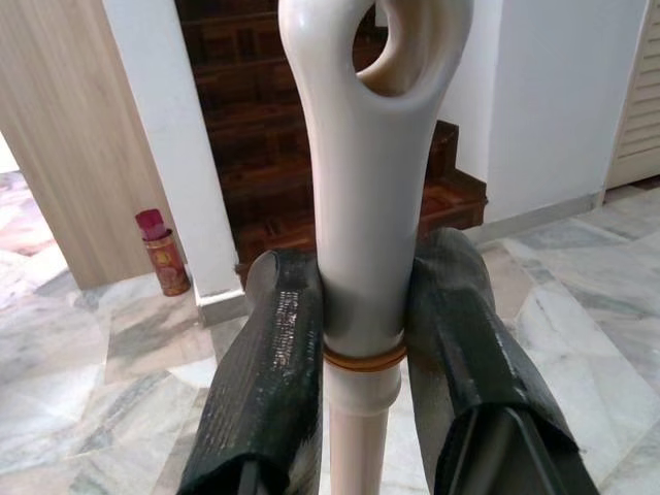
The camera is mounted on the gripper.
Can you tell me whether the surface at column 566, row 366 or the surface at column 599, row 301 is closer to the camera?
the surface at column 566, row 366

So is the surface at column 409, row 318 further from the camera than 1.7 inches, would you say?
yes

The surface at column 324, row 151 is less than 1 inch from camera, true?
no

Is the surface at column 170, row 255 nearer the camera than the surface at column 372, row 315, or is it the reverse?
the surface at column 372, row 315

